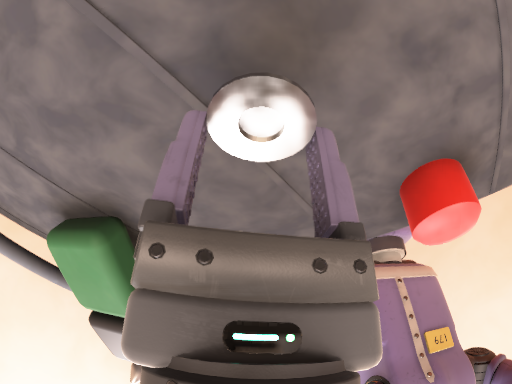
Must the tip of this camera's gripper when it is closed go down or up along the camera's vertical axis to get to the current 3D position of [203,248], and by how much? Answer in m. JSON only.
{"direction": "down", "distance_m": 0.046}

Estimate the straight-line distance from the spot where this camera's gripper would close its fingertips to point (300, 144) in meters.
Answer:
0.022

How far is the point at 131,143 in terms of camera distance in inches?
7.19

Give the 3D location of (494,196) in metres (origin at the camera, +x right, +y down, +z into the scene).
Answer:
(1.245, 0.023, 0.964)

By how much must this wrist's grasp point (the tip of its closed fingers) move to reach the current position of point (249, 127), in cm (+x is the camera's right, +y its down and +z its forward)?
(-0.5, -0.1, -0.2)

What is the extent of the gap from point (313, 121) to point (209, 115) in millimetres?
48

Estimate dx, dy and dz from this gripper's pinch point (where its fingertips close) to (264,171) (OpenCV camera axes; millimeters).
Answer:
(5, 15, 77)

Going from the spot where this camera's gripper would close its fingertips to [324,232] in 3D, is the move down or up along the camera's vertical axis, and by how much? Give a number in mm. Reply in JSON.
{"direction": "down", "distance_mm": 46}

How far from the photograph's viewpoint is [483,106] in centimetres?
13.5

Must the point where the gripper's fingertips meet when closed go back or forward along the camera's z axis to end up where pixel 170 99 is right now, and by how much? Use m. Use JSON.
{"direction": "forward", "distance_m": 0.025}

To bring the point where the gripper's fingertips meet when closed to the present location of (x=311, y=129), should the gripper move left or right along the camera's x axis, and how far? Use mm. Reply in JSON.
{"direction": "right", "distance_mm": 25}

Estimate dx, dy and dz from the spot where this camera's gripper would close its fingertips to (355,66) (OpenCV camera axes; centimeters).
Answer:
(5.5, -4.1, 0.2)

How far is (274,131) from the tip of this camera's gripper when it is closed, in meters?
0.008

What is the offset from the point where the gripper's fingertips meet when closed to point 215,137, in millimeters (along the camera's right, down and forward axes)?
(-22, 3, 0)

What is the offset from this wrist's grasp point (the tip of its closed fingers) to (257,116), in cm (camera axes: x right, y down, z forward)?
(-0.1, -0.5, -0.7)

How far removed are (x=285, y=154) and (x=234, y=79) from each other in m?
0.049

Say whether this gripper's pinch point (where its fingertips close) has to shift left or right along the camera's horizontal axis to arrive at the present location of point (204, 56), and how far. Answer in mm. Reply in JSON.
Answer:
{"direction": "left", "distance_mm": 30}

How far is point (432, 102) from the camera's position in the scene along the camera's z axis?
0.463 ft

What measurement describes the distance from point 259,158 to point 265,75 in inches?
1.94

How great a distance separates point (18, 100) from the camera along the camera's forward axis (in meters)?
0.138
